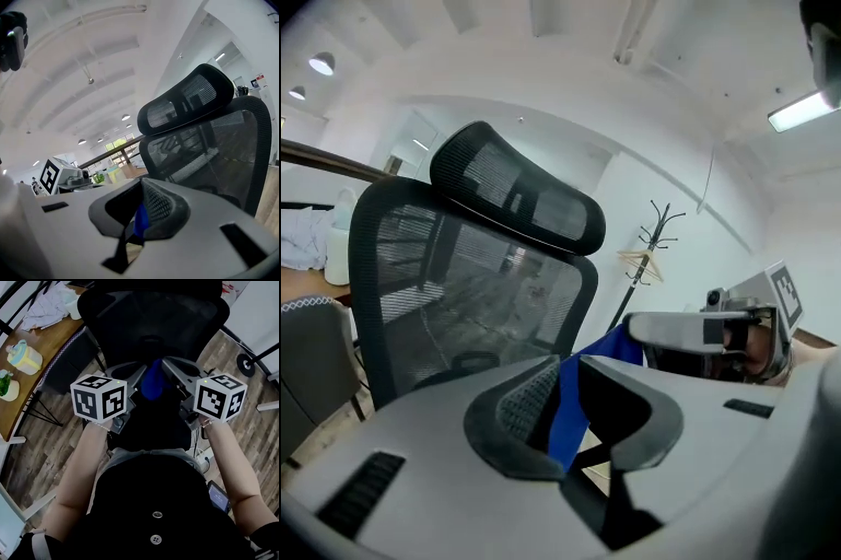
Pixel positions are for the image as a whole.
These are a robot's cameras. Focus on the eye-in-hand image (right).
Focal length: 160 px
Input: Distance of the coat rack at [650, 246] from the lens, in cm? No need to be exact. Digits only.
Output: 124
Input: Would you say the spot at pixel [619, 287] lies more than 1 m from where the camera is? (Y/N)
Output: Y
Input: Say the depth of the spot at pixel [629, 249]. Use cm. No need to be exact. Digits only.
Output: 146
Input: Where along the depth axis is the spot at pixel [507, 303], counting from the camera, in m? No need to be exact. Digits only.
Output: 0.33
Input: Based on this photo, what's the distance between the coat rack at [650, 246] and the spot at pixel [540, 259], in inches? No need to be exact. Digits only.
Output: 47
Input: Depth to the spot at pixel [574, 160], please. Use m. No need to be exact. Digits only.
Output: 2.47
